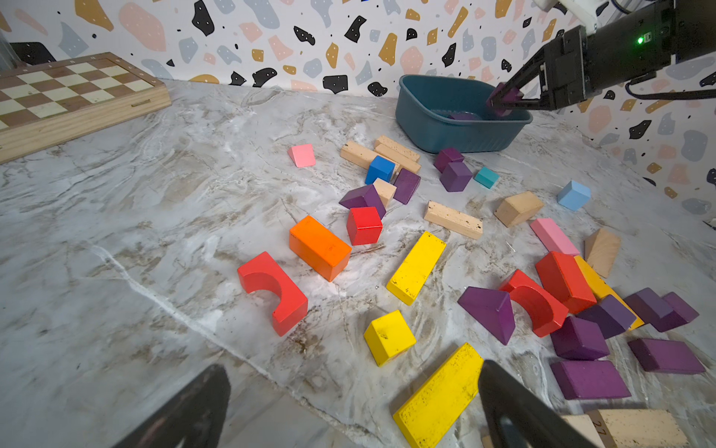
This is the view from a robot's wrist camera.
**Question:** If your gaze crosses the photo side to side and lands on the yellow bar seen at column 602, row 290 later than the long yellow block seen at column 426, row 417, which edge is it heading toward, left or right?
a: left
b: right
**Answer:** b

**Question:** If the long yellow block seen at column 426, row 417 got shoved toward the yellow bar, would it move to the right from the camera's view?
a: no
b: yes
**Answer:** b

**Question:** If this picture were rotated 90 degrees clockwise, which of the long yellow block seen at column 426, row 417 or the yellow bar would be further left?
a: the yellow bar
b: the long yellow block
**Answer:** b

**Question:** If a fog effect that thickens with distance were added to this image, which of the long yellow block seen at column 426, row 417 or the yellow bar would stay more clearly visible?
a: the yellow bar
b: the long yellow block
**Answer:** b

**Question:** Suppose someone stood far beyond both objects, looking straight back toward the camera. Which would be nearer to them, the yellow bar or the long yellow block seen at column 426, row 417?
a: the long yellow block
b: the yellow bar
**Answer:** b

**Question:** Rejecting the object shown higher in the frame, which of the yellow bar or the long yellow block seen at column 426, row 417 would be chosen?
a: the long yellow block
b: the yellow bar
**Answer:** a

